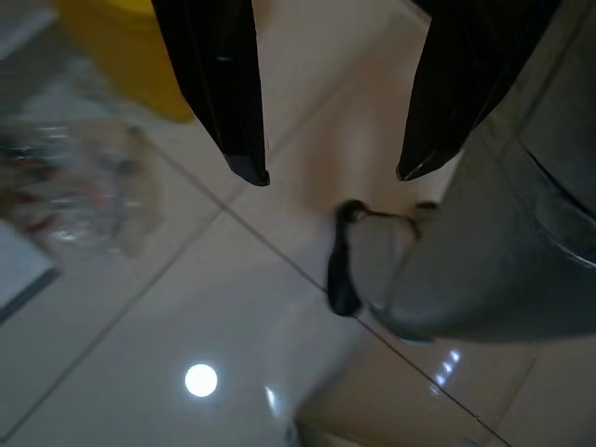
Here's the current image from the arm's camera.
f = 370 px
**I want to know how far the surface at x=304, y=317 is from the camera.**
589 millimeters

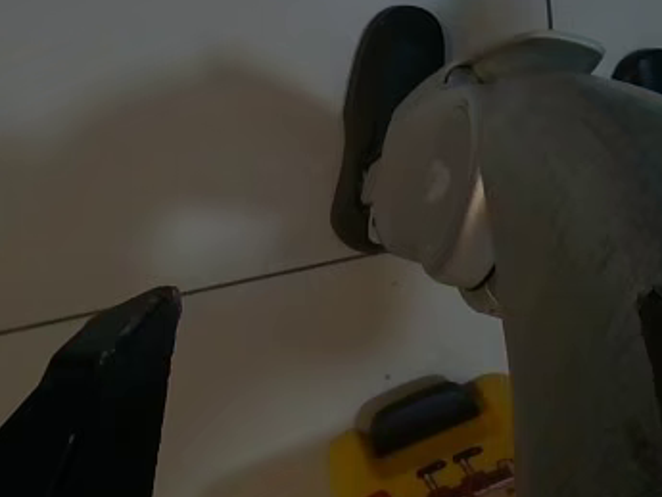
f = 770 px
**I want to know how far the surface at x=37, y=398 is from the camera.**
82 millimeters

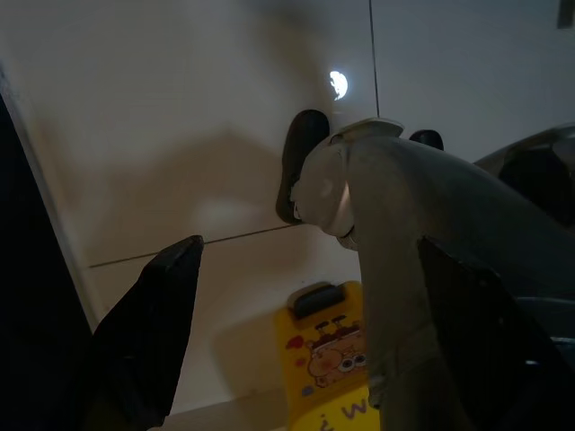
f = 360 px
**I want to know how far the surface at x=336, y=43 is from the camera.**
559 millimeters

